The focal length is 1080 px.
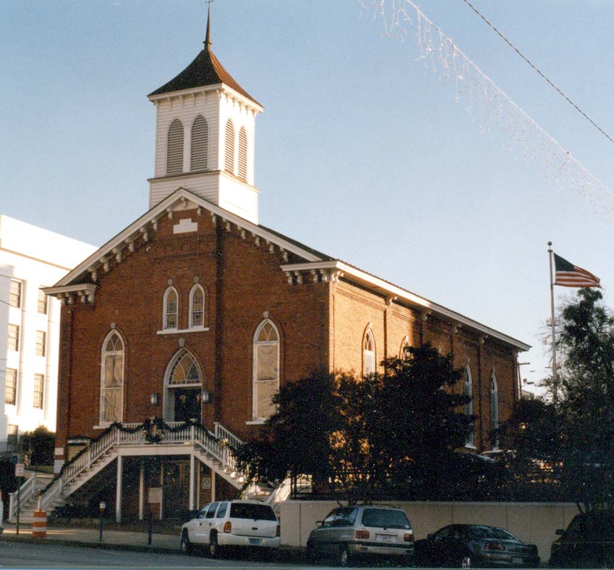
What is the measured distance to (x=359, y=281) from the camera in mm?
43438

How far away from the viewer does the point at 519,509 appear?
104 ft

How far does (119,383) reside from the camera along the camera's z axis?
150 ft

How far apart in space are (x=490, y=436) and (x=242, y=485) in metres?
9.40

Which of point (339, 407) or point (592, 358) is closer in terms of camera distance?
point (339, 407)

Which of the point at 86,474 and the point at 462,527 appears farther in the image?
the point at 86,474

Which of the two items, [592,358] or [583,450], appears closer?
[583,450]

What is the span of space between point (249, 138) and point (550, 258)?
1519cm

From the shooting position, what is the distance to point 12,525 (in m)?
39.8

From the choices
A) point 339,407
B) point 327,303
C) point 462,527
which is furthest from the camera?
point 327,303

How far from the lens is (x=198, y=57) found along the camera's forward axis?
165ft

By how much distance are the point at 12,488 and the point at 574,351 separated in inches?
1062

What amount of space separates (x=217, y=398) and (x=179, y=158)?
1137 cm

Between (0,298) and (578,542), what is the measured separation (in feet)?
173

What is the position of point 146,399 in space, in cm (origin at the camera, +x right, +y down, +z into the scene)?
(-663, 474, 4466)

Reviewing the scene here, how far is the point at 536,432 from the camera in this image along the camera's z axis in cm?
3161

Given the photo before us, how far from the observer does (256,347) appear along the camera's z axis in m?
42.7

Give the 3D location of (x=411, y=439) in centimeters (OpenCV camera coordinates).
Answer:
(316, 467, 3269)

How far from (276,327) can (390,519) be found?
16.4 metres

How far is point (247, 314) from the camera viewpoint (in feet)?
141

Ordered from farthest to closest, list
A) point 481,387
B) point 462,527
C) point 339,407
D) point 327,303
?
point 481,387 > point 327,303 > point 339,407 > point 462,527

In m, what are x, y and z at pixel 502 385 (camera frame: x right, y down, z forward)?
(10.41, 5.34, 57.50)

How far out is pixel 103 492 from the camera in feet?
144
